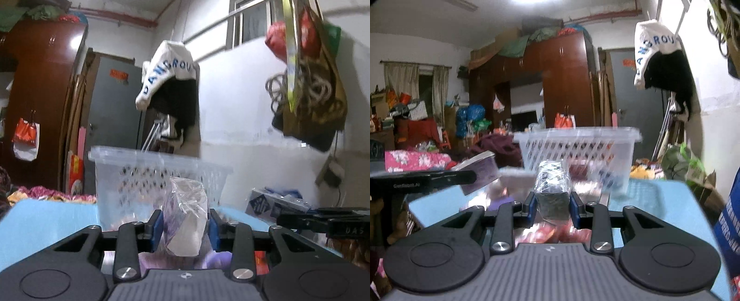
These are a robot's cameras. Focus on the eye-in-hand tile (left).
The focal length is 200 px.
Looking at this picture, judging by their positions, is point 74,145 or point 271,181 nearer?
point 271,181

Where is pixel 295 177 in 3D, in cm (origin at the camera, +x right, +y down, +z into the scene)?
(50.0, 11.3, 78.7)

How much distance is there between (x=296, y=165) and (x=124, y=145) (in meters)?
2.447

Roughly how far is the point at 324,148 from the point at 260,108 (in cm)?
49.8

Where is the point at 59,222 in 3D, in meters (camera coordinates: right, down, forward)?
(-0.222, 0.121, 0.279)

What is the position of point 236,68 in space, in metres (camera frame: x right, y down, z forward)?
(0.341, -0.548, 1.213)

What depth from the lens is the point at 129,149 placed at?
2.842 metres

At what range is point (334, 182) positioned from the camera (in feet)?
1.962

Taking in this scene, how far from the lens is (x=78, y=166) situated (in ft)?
7.668

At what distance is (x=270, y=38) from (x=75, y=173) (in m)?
2.514

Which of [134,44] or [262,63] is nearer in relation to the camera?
[262,63]

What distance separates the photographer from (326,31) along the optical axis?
561mm

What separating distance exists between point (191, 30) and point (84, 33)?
4.934ft

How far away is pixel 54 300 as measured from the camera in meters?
0.036

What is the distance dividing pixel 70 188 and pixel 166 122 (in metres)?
1.591

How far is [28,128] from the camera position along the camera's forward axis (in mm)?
1754

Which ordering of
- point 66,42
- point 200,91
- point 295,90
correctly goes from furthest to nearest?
point 66,42 > point 200,91 > point 295,90

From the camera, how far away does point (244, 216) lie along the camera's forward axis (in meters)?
0.507

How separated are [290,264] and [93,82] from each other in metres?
2.955

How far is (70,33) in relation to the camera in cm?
191.4

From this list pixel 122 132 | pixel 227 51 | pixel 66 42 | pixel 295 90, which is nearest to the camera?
pixel 295 90

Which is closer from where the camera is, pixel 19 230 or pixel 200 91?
pixel 19 230

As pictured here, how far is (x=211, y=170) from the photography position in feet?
1.209
